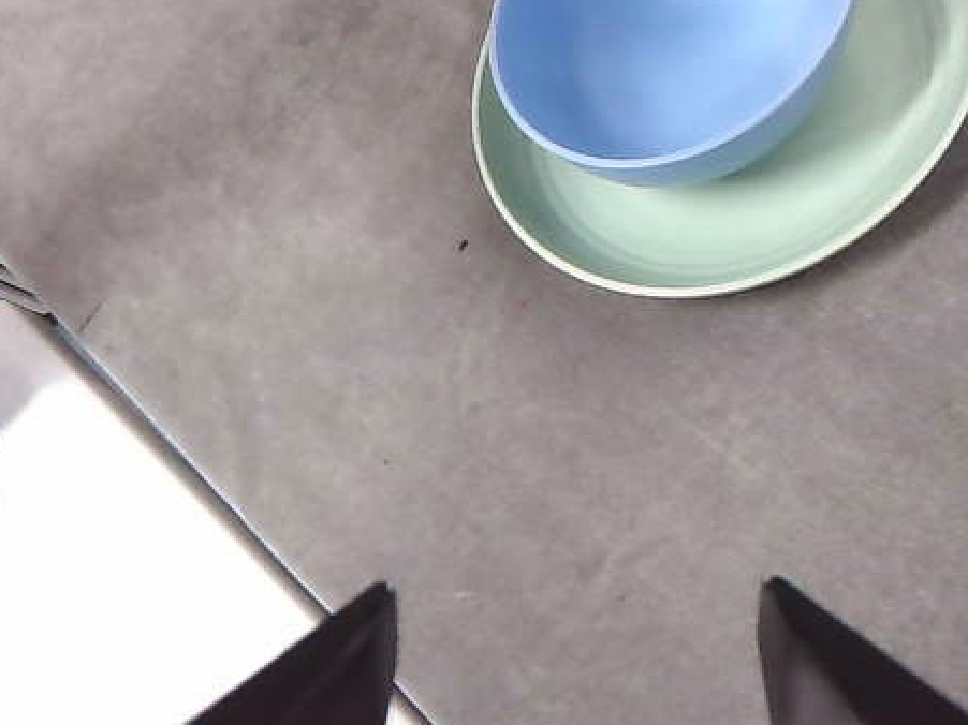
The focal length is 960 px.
If the blue bowl near (672, 7) slid sideways at a constant speed, which way, right or left, would get it out of the photo sooner?
right

Where would you grab the green plate near (739, 232), its right or left side, to pull it in toward the middle of the image?
left

